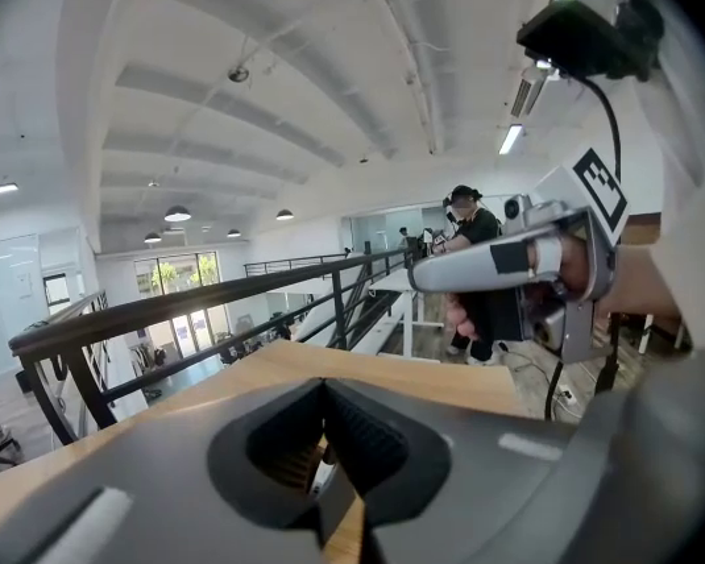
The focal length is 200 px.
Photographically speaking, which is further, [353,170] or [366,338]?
[353,170]

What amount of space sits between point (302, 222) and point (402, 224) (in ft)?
9.969

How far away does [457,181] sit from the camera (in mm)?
4397

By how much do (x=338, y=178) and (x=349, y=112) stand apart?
8.176 feet

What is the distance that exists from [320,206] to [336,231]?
89.2cm

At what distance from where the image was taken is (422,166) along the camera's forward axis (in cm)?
459.4

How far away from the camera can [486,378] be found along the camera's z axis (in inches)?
17.41

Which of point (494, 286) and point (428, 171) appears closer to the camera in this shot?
point (494, 286)

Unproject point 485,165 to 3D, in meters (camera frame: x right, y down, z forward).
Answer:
(3.267, -2.777, 4.058)

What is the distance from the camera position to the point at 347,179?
5.210 metres

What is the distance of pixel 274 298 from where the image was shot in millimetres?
6710

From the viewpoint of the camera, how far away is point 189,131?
2.263 m

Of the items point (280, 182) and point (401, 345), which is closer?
point (401, 345)

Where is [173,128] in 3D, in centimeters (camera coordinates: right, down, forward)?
(-287.2, -264.5, 202.1)

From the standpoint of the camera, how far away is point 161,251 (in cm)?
422.6

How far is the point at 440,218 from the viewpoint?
216.39 inches

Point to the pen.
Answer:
(323, 472)

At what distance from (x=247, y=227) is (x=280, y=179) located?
2280mm
